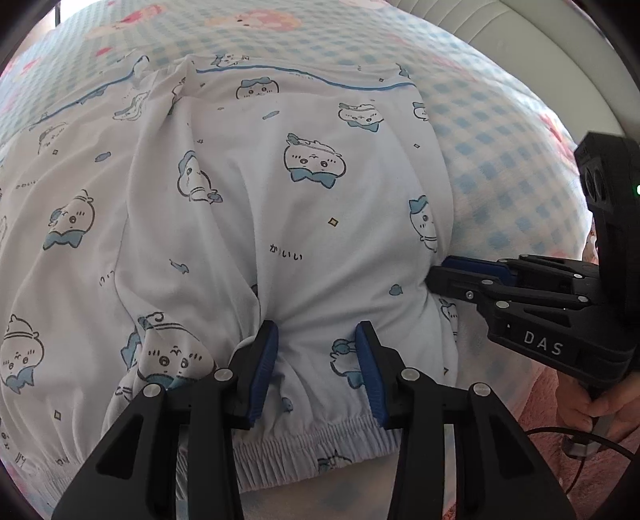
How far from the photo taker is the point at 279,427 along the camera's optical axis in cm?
9.7

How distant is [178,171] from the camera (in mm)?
112

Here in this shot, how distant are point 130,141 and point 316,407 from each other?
0.192m

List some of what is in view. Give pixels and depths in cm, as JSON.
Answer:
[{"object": "white pyjama garment", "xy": [320, 200], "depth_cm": 13.0}]

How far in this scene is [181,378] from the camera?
0.077 metres

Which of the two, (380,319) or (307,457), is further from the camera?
(380,319)

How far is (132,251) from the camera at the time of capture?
0.300ft

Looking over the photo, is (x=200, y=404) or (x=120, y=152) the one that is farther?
(x=120, y=152)

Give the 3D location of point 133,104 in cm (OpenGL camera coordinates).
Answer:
(-14.7, 13.0, -12.7)

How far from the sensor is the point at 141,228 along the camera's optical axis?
0.317 ft

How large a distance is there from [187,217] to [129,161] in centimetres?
6.4

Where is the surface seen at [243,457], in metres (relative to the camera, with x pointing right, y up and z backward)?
(-0.032, -0.087, -0.085)

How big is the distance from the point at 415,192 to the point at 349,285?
7.6cm

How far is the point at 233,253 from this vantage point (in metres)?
0.113

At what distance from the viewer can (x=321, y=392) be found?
0.354 ft

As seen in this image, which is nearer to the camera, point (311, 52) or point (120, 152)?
point (120, 152)

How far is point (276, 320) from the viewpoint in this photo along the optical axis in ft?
0.375

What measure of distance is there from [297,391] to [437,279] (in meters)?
0.103
